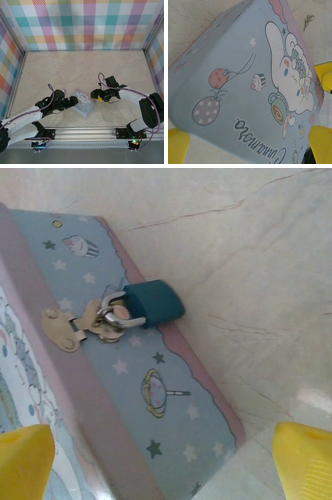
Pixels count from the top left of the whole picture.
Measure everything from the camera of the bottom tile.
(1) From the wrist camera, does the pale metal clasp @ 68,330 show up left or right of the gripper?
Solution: The answer is left.
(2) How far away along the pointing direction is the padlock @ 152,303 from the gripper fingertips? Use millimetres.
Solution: Around 58 mm to go.
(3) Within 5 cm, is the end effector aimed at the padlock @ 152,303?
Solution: Yes
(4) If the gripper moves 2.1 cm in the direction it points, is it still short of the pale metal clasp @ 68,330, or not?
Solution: Yes
